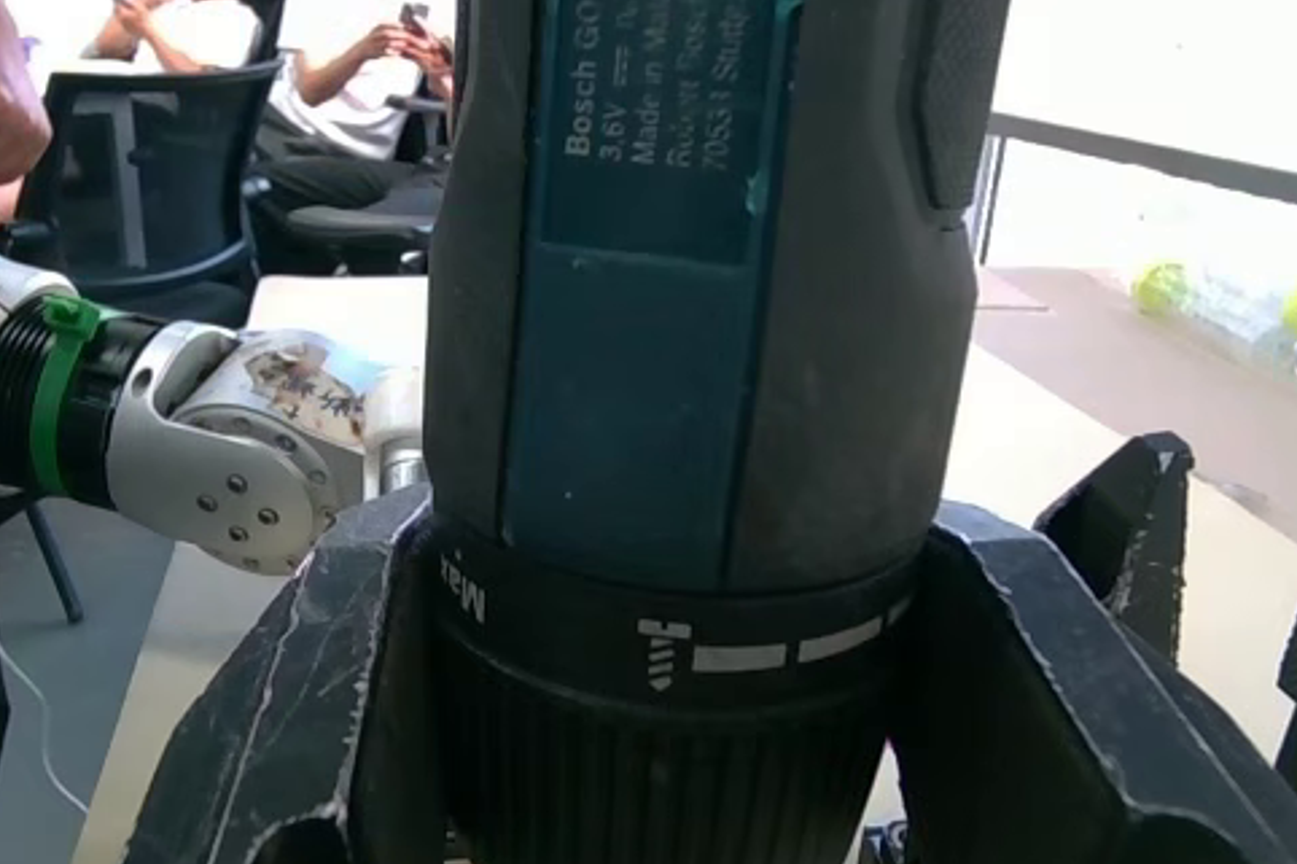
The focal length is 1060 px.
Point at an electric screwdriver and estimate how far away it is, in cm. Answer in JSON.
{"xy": [700, 281], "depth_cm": 6.2}
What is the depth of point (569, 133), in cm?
6.2
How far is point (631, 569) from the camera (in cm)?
6.7
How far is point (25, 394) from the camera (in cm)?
27.9
